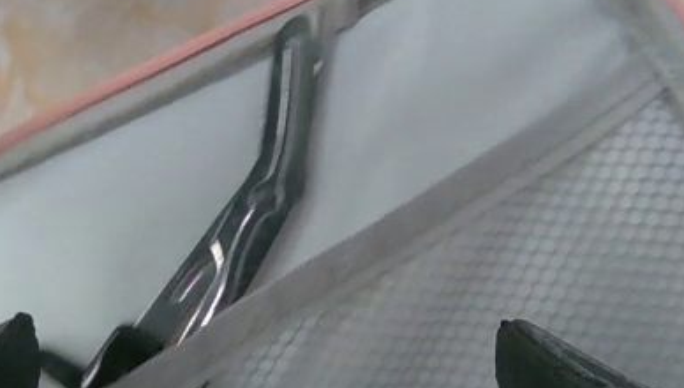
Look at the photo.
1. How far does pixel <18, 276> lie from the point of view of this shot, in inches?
~6.8in
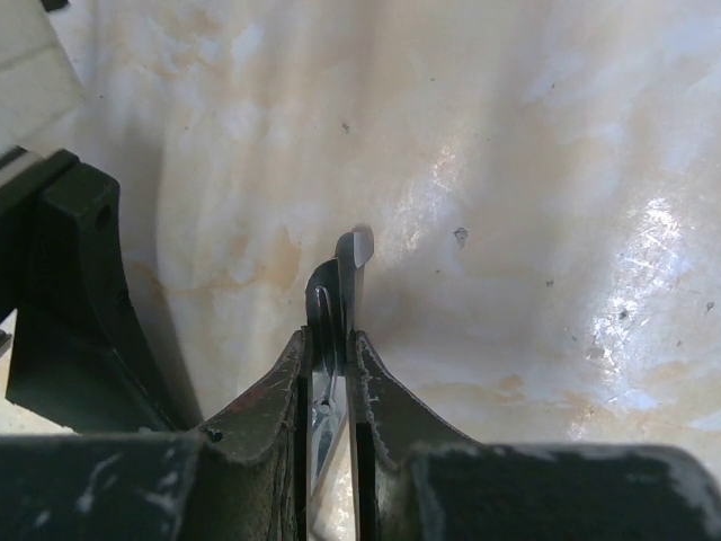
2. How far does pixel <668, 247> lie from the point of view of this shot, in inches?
~4.6in
